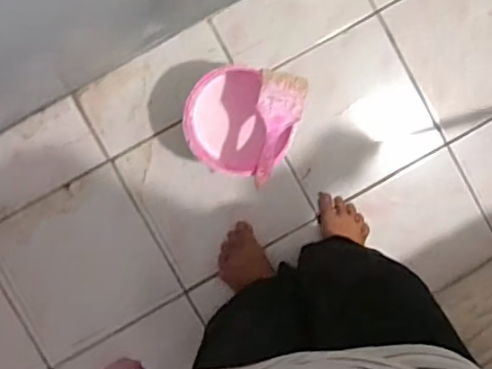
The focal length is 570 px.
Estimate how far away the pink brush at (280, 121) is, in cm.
88.8
